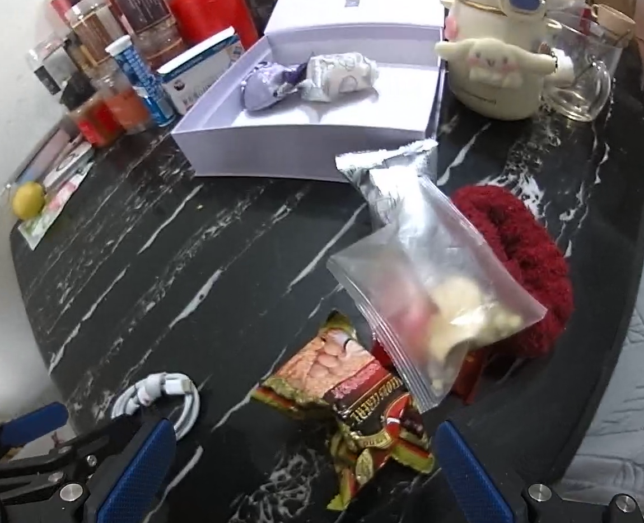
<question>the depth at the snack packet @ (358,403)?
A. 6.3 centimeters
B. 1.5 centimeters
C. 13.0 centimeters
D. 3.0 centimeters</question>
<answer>C</answer>
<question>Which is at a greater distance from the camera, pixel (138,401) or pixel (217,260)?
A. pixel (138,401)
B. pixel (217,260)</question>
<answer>B</answer>
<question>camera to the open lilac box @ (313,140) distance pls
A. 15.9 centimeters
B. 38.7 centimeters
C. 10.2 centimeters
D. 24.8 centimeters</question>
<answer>D</answer>
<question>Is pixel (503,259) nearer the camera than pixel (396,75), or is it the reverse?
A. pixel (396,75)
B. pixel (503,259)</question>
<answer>B</answer>
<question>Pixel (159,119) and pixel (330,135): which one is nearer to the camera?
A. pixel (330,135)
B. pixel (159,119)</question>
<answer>A</answer>
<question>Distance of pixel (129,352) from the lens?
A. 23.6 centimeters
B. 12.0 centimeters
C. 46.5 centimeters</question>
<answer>A</answer>
